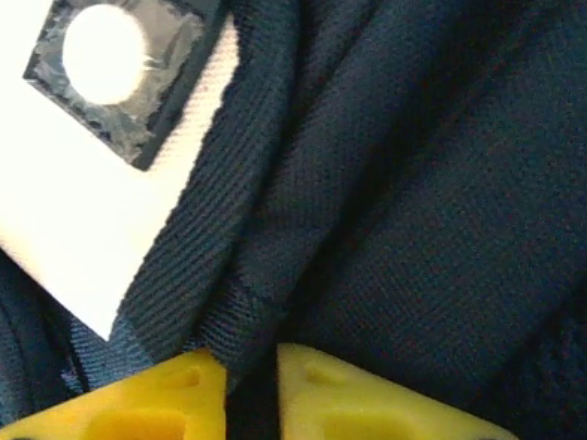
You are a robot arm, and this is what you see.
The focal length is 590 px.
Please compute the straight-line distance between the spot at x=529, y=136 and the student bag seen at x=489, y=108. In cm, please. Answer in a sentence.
A straight line from the spot at x=529, y=136 to the student bag seen at x=489, y=108 would be 0.6 centimeters long.

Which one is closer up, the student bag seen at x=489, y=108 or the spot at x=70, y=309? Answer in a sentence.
Of the student bag seen at x=489, y=108 and the spot at x=70, y=309, the camera is closer to the student bag seen at x=489, y=108.

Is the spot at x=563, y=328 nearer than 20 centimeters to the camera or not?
Yes

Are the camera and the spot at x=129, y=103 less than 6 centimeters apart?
No

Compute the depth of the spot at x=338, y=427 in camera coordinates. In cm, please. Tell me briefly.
The spot at x=338, y=427 sits 7.3 centimeters from the camera.

